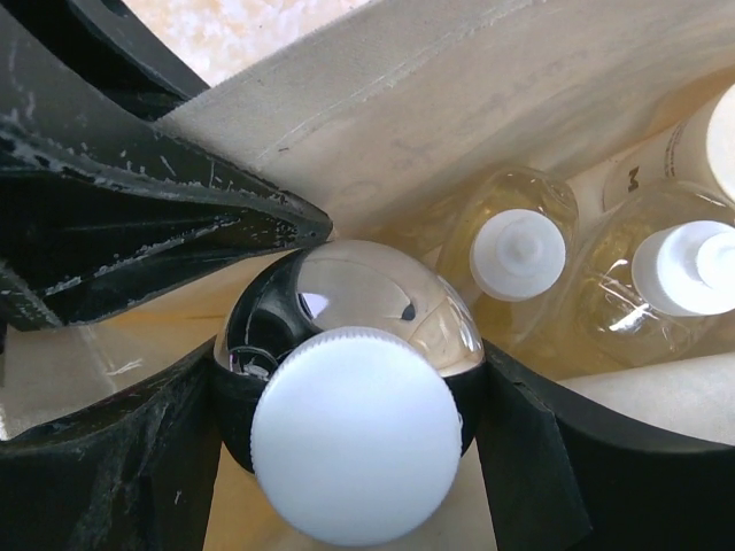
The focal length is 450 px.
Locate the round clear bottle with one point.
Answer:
(350, 441)

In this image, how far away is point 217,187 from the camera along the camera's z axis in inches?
3.91

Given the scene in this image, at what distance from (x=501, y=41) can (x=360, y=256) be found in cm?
6.5

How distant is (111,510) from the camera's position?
72 mm

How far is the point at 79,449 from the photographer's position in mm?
64

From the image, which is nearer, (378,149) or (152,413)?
(152,413)

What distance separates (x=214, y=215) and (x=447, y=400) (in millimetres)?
66

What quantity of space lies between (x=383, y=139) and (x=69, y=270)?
0.281 ft

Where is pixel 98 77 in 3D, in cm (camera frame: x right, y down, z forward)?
(-5.4, -4.1, 9.0)

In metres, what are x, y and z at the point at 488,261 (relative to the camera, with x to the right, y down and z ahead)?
(0.040, -0.006, 0.148)

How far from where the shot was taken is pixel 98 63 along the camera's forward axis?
0.09 metres

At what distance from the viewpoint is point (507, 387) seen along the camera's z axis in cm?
10.2

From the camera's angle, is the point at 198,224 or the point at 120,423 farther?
the point at 198,224

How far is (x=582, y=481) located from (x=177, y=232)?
95 mm

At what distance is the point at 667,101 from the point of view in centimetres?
22.7

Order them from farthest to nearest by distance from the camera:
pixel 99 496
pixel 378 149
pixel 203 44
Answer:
1. pixel 203 44
2. pixel 378 149
3. pixel 99 496

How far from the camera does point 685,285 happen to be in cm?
13.9

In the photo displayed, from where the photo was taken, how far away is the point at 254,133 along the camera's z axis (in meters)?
0.10
